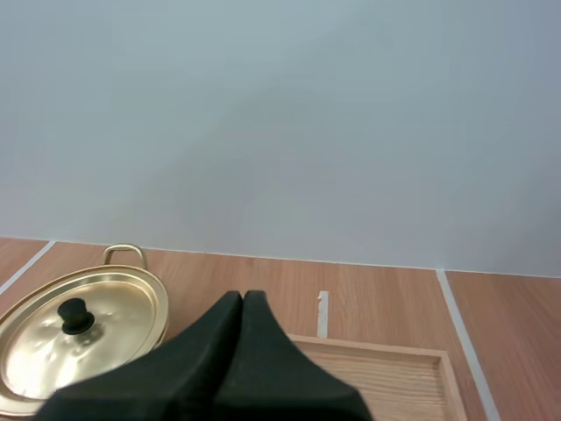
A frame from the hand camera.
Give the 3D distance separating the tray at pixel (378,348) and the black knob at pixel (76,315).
About 29.7 cm, straight-line.
